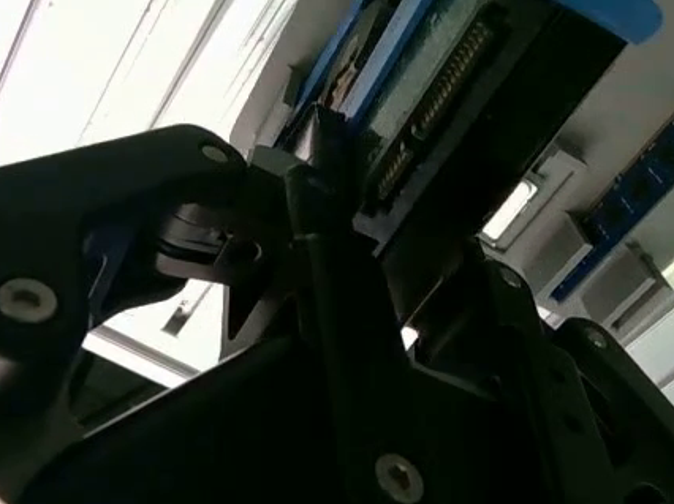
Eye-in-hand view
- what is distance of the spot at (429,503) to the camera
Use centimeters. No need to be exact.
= 7
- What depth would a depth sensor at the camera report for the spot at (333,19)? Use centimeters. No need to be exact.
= 24
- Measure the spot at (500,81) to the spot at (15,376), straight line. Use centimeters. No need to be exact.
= 8
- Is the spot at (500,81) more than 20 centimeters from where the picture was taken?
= No.
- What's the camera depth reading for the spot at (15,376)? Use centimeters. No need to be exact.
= 6
